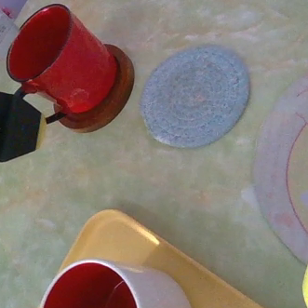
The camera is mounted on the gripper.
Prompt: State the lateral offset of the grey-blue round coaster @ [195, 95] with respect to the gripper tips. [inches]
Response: For the grey-blue round coaster @ [195, 95]: 2.8 in to the right.

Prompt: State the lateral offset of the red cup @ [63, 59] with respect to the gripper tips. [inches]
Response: For the red cup @ [63, 59]: 2.0 in to the left.

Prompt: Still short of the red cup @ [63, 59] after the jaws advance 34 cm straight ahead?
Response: no

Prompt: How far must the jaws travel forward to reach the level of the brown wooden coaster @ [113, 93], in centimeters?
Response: About 30.3 cm, forward only.

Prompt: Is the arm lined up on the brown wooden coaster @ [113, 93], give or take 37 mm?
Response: no

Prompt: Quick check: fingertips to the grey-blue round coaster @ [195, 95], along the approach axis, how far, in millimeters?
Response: Roughly 254 mm.

